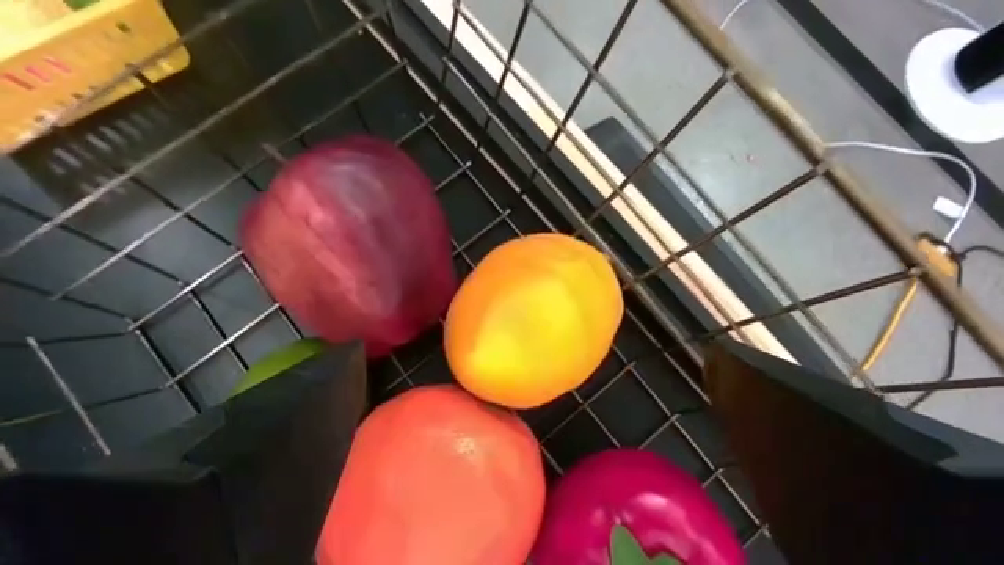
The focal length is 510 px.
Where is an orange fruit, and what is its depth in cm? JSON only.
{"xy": [535, 313], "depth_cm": 15.2}
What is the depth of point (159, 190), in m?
0.220
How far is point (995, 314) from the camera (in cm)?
115.5
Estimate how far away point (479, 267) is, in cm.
16.8
